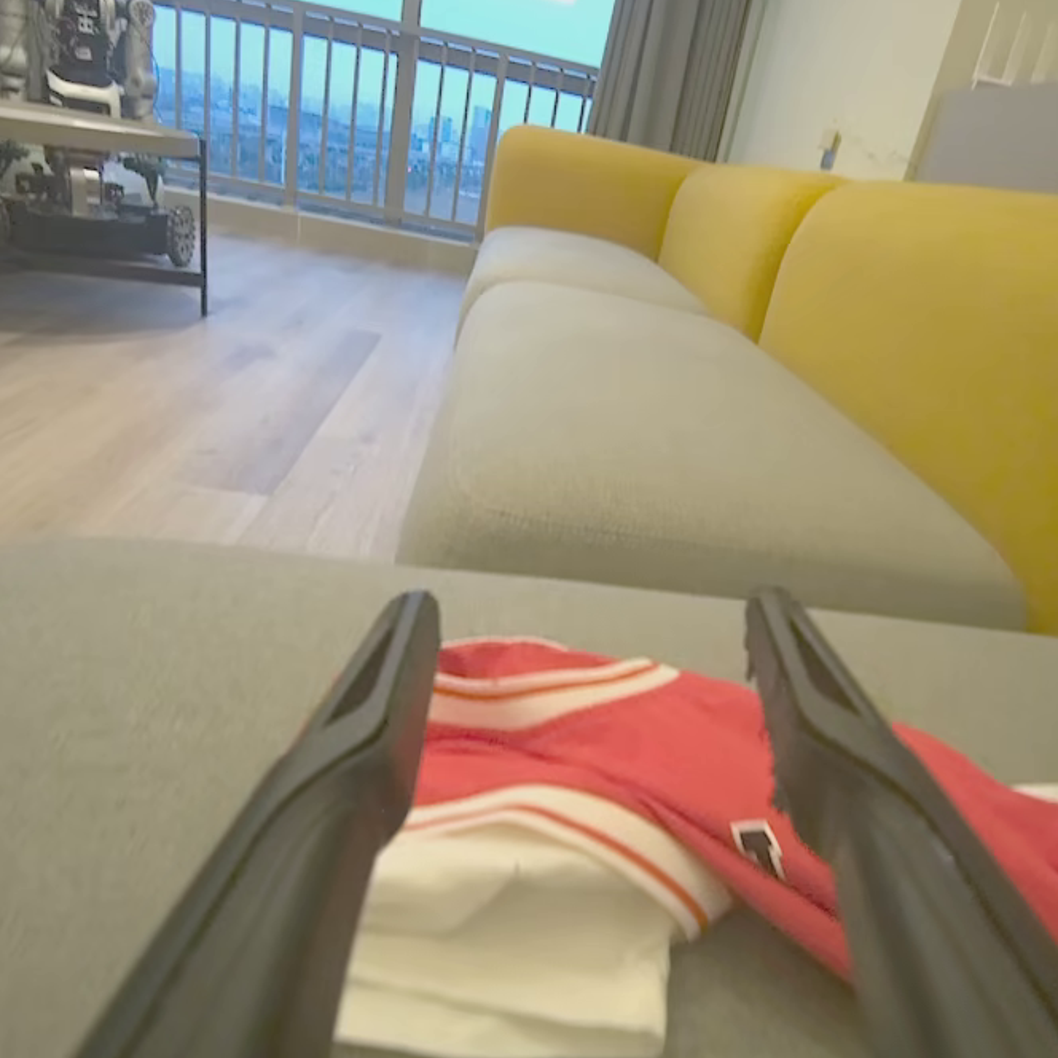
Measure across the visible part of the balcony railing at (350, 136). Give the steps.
True span ≈ 82.9 cm
Opposite edges: (336, 211), (374, 18)
Span in pixels = √((374 - 336)² + (211 - 18)²) = 197 px
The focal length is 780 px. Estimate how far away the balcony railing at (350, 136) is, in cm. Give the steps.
Distance from the camera = focal length × true span / span in pixels = 780 × 82.9 / 197 = 328.2 cm
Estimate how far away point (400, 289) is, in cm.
296.9
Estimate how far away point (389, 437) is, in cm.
160.3
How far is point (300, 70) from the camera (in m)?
3.383
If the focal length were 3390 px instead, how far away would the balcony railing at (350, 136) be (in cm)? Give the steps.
Distance from the camera = focal length × true span / span in pixels = 3390 × 82.9 / 197 = 1426.6 cm
